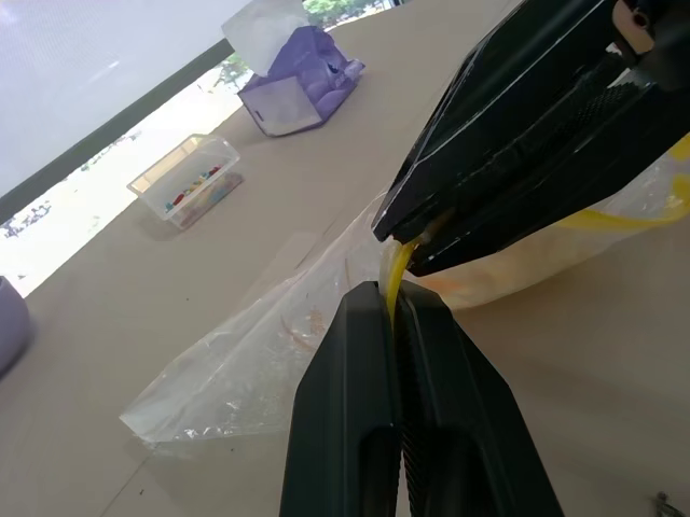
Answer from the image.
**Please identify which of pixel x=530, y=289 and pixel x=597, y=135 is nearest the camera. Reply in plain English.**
Pixel x=597, y=135 is nearer.

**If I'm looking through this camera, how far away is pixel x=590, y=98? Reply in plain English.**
Roughly 7.2 cm from the viewpoint.

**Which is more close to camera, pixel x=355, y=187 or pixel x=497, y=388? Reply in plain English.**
Pixel x=497, y=388 sits closer.

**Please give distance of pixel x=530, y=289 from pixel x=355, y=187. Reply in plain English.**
Somewhere around 16.9 cm.

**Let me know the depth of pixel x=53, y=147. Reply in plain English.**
Around 62.3 cm.

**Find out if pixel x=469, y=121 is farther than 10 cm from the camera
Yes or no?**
no

